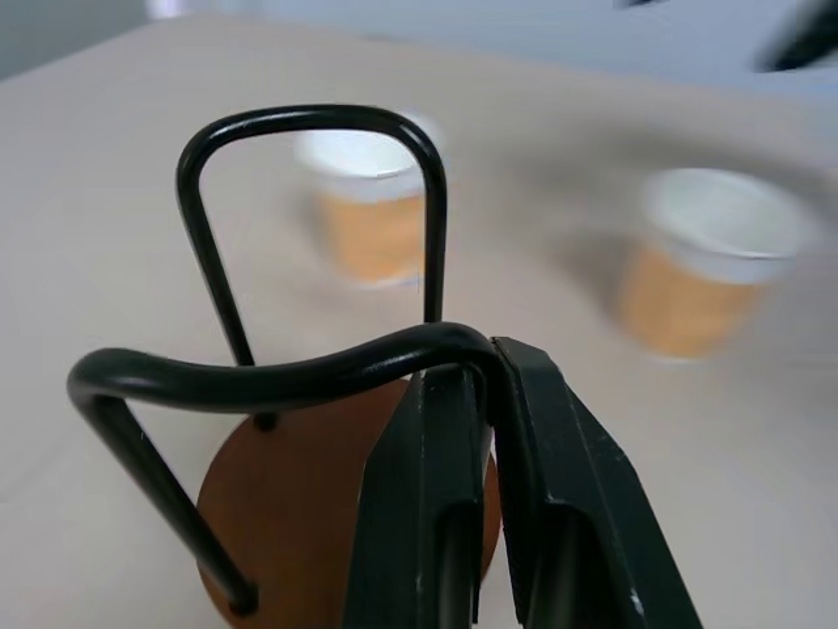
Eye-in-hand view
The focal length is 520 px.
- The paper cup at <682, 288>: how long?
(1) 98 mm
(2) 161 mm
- 1
